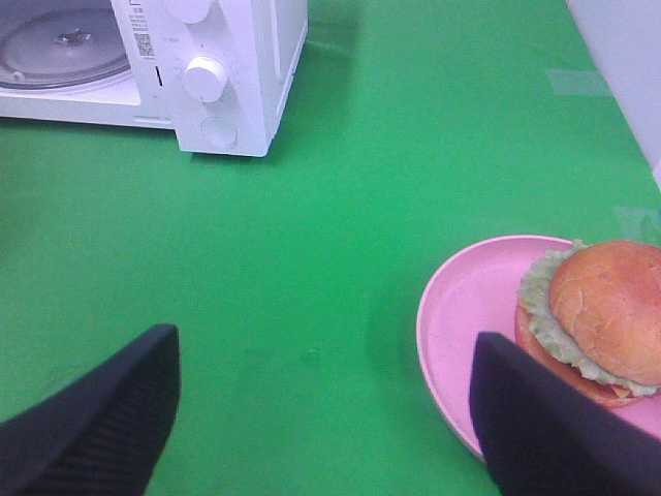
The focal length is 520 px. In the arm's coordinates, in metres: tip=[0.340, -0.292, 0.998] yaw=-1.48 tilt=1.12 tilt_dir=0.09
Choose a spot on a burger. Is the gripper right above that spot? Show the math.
Burger: at (604, 315)
Going straight down, the gripper lands: below the image
Gap right in the image ≈ 0.177 m
Gap up in the image ≈ 0.124 m
Image right, in the arm's axes = (cos(yaw), sin(yaw)) = (cos(-1.48), sin(-1.48)) = (0.091, -0.996)
Image up, in the arm's axes = (-sin(yaw), cos(yaw)) = (0.996, 0.091)
Move = gap right × image right + gap up × image up = 0.177 × (0.091, -0.996) + 0.124 × (0.996, 0.091) = (0.140, -0.165) m
New position = tip + move = (0.340, -0.292) + (0.140, -0.165) = (0.480, -0.457) m
Length of the move = √(0.140² + (-0.165)²) = 0.216 m
Lined up (within 0.02 m)? 0.216 ≥ 0.02, so no
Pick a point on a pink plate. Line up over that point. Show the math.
Pink plate: at (465, 311)
Going straight down, the gripper lands: below the image
Gap right in the image ≈ 0.116 m
Gap up in the image ≈ 0.179 m
Image right, in the arm's axes = (cos(yaw), sin(yaw)) = (cos(-1.48), sin(-1.48)) = (0.091, -0.996)
Image up, in the arm's axes = (-sin(yaw), cos(yaw)) = (0.996, 0.091)
Move = gap right × image right + gap up × image up = 0.116 × (0.091, -0.996) + 0.179 × (0.996, 0.091) = (0.189, -0.099) m
New position = tip + move = (0.340, -0.292) + (0.189, -0.099) = (0.529, -0.391) m
Length of the move = √(0.189² + (-0.099)²) = 0.213 m
Lined up already (within 0.02 m)? 0.213 ≥ 0.02, so no
